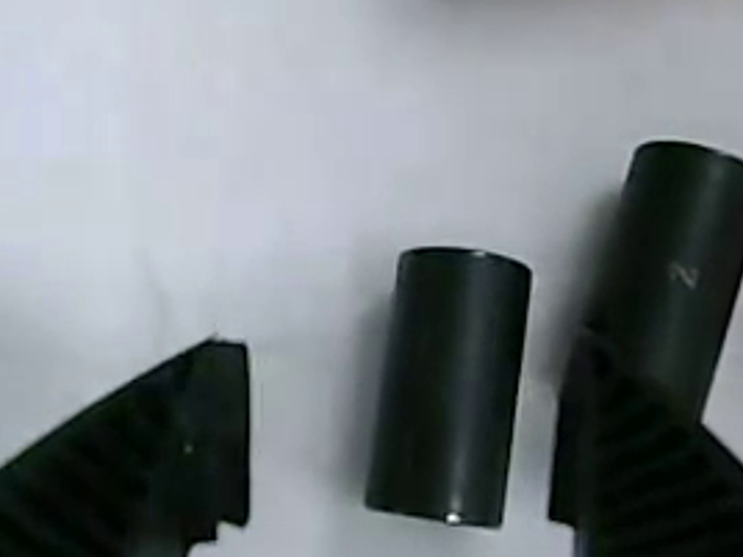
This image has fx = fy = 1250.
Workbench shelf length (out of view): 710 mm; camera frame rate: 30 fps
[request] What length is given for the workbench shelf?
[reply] The workbench shelf is given as 710 mm long.
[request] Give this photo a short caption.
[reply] Gripper over black cylinders
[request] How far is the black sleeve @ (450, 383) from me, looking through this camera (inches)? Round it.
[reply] roughly 6 inches
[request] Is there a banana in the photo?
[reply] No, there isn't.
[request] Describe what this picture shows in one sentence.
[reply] Two black cylinders lie on a pale surface, with the dark jaws of a gripper reaching in from the bottom, one on either side of the nearer cylinder.
